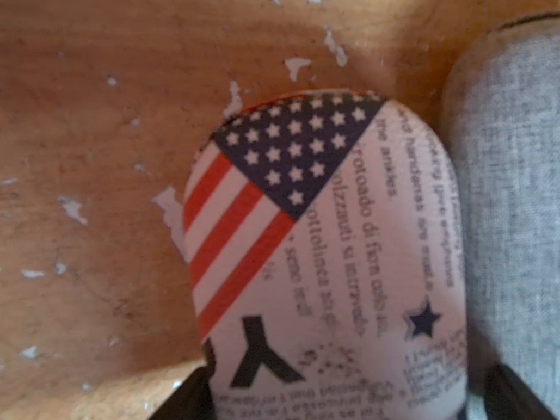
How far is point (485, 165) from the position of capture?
74 millimetres

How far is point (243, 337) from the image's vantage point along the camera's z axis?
81mm

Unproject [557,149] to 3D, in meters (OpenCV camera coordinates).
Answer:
(0.061, -0.012, 0.070)

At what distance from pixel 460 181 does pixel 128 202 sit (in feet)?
0.26

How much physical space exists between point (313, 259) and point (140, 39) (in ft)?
0.20

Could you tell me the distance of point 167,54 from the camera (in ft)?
0.29

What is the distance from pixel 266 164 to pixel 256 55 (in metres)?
0.03

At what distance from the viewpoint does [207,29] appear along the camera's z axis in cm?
8.8

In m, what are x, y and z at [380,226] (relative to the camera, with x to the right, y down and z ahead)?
(0.020, 0.003, 0.071)

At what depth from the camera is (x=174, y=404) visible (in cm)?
9.0

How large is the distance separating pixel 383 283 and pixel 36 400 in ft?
0.32

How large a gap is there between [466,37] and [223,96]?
6.8 centimetres

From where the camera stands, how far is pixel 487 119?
7.3 centimetres

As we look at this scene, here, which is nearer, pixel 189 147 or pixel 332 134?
pixel 332 134

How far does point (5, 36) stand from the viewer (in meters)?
0.09

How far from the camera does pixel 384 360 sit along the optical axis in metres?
0.08

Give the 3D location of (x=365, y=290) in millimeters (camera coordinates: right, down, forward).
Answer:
(18, 15, 74)

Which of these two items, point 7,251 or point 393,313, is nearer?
point 393,313

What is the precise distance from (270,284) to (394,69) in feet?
0.20

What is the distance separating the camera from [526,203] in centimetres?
7.4

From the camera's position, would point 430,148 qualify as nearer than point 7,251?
Yes
